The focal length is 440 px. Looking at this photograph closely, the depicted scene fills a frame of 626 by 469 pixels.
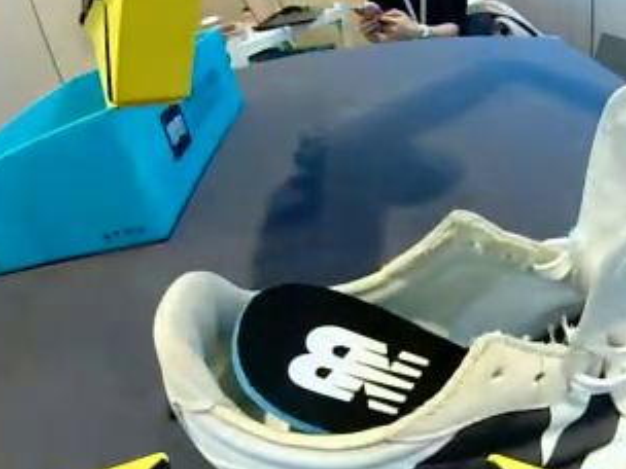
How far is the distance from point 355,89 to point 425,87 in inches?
4.18

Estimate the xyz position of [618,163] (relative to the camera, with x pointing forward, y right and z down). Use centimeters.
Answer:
(11.2, 9.5, -2.6)

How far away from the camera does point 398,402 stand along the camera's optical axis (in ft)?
0.476

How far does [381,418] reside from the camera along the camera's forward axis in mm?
139

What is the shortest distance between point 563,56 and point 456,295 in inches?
30.43

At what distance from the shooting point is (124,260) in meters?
0.395

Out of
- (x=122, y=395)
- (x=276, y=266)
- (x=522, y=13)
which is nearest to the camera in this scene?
(x=122, y=395)

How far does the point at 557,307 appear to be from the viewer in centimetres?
15.2

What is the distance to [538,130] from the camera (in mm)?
446

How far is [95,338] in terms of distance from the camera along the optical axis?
313 mm

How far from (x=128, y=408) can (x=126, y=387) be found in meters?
0.018

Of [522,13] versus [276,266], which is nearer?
[276,266]

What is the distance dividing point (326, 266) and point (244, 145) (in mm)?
280

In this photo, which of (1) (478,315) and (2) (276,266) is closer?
(1) (478,315)

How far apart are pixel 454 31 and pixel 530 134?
1.196 metres

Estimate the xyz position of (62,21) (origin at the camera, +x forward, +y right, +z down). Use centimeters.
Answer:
(194.3, -138.8, -124.7)

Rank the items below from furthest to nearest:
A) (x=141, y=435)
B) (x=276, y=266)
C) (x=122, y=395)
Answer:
(x=276, y=266) → (x=122, y=395) → (x=141, y=435)

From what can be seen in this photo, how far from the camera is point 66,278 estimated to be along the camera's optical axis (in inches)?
15.60

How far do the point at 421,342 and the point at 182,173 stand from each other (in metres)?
0.353

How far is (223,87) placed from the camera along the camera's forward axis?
0.599m

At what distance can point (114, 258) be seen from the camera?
402mm

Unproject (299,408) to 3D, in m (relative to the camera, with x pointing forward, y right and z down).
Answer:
(0.134, -0.005, 0.056)

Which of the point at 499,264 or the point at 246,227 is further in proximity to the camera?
the point at 246,227
